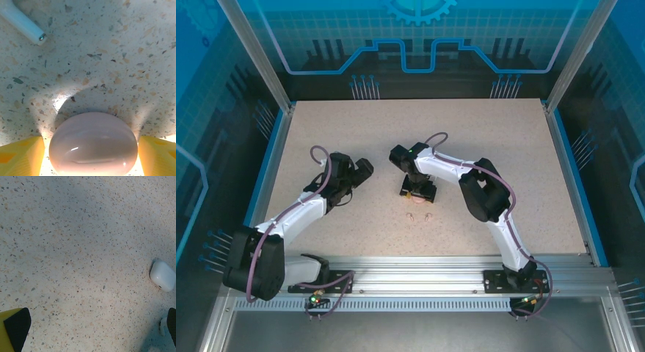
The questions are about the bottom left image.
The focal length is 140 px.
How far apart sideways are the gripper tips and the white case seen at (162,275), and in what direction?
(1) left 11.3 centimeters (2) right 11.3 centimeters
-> (2) right 11.3 centimeters
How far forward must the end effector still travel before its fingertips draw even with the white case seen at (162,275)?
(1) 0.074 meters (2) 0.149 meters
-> (2) 0.149 meters
